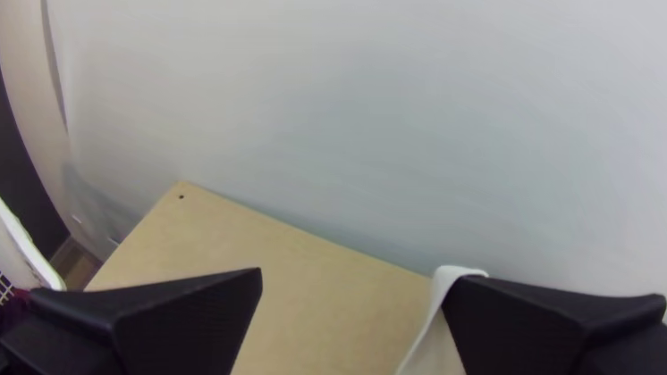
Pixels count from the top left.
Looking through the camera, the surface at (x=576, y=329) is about 4.0 centimetres away.
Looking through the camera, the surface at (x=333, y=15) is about 22.2 centimetres away.
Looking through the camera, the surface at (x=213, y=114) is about 31.8 centimetres away.
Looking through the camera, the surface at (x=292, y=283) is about 31.2 centimetres away.
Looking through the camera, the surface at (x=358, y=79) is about 25.3 centimetres away.
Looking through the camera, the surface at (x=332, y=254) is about 34.8 centimetres away.
